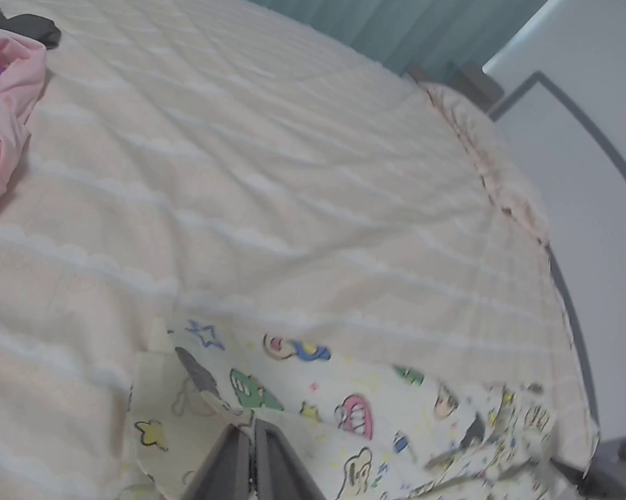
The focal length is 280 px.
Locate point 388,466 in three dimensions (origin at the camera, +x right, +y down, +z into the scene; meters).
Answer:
(0.064, 0.158, 0.175)

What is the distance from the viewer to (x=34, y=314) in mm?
124

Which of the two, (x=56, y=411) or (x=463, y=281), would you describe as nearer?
(x=56, y=411)

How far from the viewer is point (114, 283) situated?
0.544ft

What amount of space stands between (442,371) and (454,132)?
0.944m

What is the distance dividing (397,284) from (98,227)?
0.308 meters

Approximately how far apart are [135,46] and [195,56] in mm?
98

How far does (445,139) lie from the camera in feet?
2.748

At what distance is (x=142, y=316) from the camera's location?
0.166 m

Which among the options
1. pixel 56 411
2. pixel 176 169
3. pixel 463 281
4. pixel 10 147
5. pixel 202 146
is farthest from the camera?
pixel 463 281

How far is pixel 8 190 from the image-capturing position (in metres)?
0.145

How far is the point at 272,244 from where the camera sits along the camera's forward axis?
0.260 metres

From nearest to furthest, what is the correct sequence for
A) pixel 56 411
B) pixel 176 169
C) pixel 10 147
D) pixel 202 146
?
pixel 56 411 → pixel 10 147 → pixel 176 169 → pixel 202 146

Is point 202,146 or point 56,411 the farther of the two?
point 202,146

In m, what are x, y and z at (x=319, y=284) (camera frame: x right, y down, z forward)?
(0.006, 0.031, 0.260)

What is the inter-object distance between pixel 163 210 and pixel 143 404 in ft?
0.523

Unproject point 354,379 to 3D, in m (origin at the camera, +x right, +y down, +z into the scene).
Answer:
(0.037, 0.104, 0.218)

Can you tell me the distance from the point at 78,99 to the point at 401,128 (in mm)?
640

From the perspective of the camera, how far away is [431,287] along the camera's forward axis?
367 millimetres

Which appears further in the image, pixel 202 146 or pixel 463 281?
pixel 463 281

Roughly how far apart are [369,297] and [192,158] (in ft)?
0.755

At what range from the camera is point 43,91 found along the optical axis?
0.674 feet

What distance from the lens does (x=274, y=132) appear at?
361 mm
